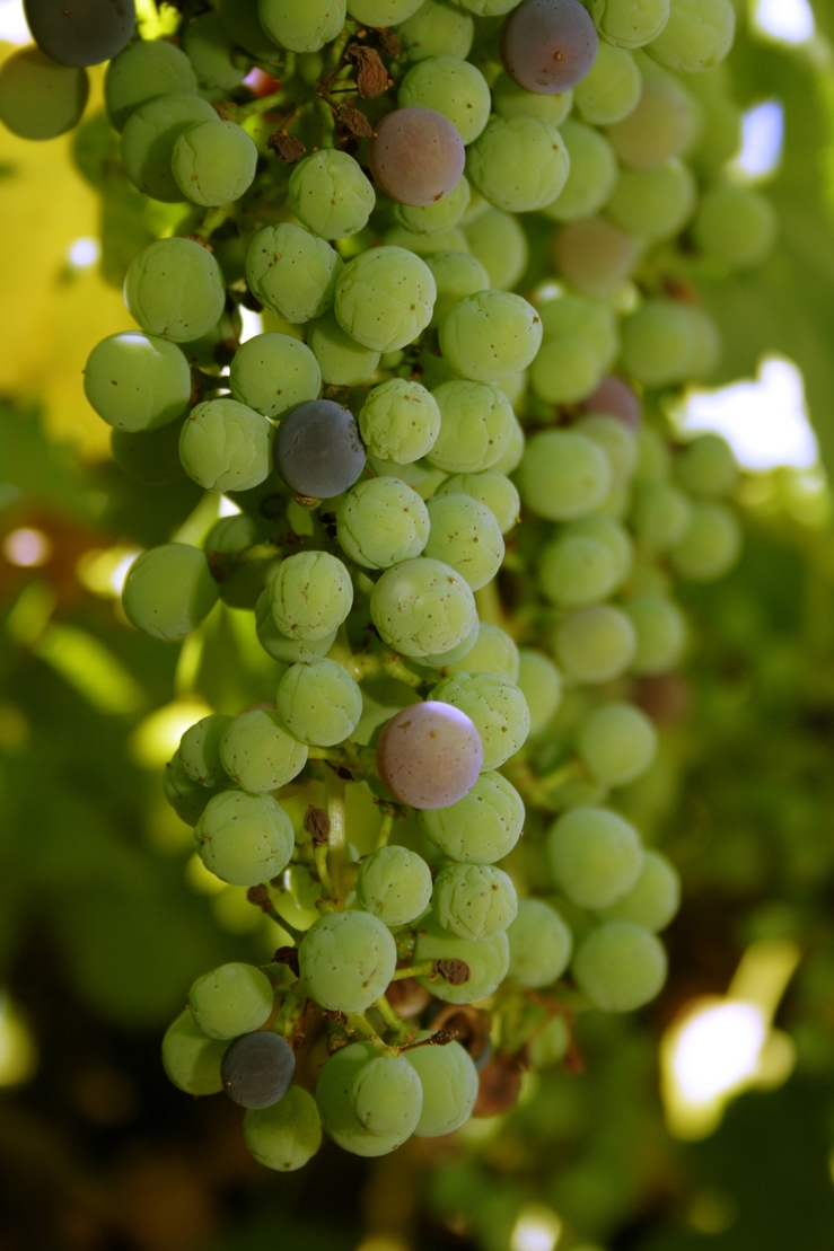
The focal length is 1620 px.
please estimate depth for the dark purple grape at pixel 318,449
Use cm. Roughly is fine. 20 cm
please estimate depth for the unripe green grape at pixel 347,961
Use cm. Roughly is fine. 19 cm
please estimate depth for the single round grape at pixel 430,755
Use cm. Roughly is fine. 19 cm
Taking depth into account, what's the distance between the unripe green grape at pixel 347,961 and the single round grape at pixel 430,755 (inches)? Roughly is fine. 1 in
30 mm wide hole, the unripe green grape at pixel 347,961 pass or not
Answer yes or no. Yes
